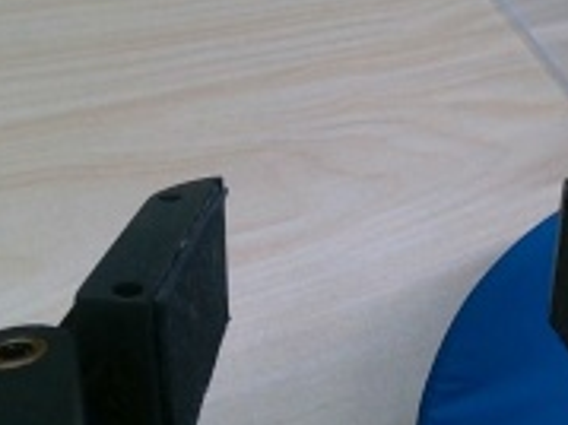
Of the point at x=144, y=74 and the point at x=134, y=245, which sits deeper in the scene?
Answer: The point at x=144, y=74
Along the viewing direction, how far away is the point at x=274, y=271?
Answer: 188 mm
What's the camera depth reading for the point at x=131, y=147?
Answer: 214 mm
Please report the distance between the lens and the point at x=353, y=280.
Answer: 187 mm
